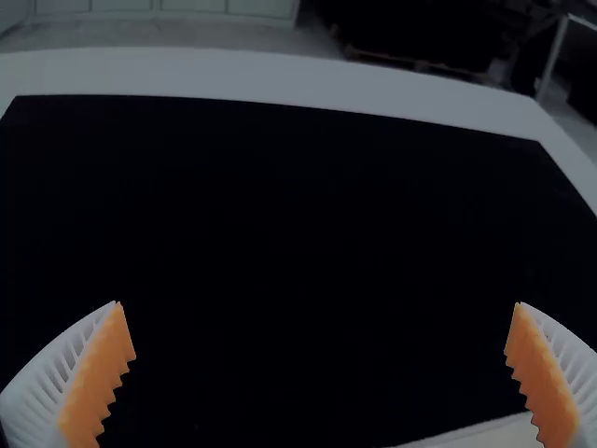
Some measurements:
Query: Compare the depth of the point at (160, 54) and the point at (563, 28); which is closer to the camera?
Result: When the point at (160, 54) and the point at (563, 28) are compared by distance to the camera, the closer is the point at (160, 54).
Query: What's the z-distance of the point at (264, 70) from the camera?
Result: Looking through the camera, the point at (264, 70) is about 91.1 centimetres away.
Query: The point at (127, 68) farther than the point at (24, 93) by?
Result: Behind the point at (24, 93), at a greater camera distance, sits the point at (127, 68), by 12.9 centimetres.
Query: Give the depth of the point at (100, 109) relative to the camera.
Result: The range from the camera to the point at (100, 109) is 67.6 centimetres.
